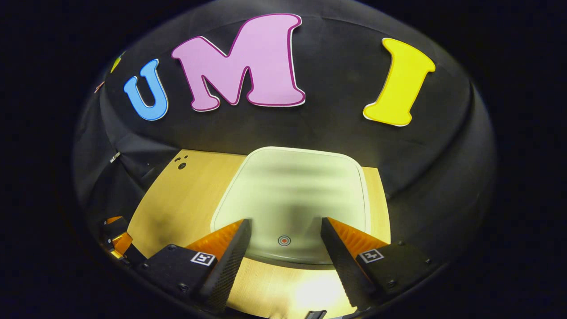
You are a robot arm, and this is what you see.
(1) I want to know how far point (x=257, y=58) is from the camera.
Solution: 23.1 cm
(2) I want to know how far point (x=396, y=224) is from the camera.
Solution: 45.2 cm
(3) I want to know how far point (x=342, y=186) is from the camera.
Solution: 19.0 cm
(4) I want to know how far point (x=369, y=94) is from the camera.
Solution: 25.7 cm
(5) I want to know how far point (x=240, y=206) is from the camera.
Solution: 17.3 cm
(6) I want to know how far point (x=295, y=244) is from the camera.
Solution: 13.5 cm
